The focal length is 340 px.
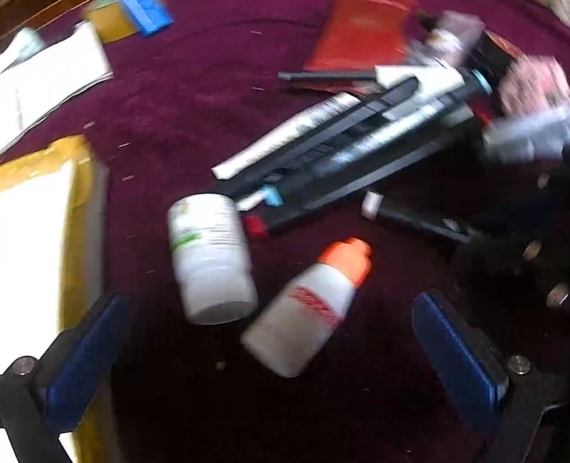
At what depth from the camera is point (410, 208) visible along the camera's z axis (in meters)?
0.170

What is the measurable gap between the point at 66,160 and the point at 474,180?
0.779 feet

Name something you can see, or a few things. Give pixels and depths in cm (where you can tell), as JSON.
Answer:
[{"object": "white pill bottle", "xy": [210, 258], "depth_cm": 14.3}, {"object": "orange cap", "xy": [347, 260], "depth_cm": 15.1}, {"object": "yellow padded envelope", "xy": [1, 247]}, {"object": "maroon cloth", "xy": [188, 93], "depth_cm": 25.2}]

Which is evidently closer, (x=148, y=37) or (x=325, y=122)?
(x=325, y=122)

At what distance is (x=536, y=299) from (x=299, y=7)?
35.2cm

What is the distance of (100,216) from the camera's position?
18.0 cm

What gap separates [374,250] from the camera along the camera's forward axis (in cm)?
16.8

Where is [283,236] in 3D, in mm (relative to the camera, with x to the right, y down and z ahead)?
(-1, 3, 178)

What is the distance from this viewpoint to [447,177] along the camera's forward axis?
18.3 cm

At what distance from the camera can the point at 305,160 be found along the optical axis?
0.578 feet

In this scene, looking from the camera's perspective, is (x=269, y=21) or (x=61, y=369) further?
(x=269, y=21)

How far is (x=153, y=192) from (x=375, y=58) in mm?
181

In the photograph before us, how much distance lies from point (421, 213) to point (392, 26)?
0.173 metres

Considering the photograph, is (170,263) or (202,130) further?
(202,130)

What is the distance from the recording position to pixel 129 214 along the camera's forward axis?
0.197 metres

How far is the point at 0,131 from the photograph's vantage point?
0.262 metres

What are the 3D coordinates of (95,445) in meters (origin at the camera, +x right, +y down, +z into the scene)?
(-0.079, 0.095, 0.108)

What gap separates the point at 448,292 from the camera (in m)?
0.151
